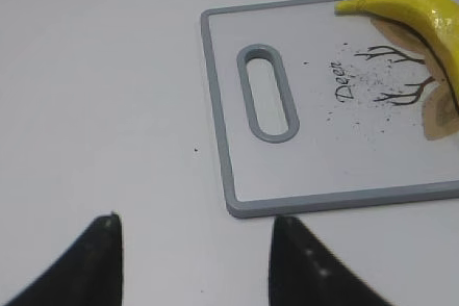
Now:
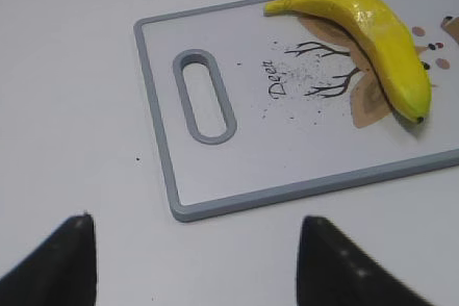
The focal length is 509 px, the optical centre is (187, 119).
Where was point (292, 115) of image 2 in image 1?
[358, 120]
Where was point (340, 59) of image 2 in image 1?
[414, 67]
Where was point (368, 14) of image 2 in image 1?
[448, 21]
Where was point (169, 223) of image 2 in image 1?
[223, 218]
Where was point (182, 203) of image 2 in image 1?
[239, 199]
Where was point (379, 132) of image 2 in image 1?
[450, 147]
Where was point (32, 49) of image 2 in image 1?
[100, 32]
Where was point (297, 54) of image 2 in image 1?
[367, 58]
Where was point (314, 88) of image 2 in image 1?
[384, 95]
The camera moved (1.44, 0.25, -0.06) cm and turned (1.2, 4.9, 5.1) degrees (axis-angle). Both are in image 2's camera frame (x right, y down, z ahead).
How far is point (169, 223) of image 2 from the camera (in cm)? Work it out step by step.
Same point in image 1: (223, 218)
Lens distortion: small
Without the rotation = (223, 218) rotated by (-1.2, -4.9, -5.1) degrees = (189, 227)
Shift in x = 189 − 169 = 20 px
Pixels from centre = 189 − 187 = 2 px
Depth = (focal length × move right − pixels from centre × move ahead) / shift = (509 × 1.44 − 2 × (-0.06)) / 20 = (732.96 − (-0.12)) / 20 = 733.08 / 20 = 36.7 cm
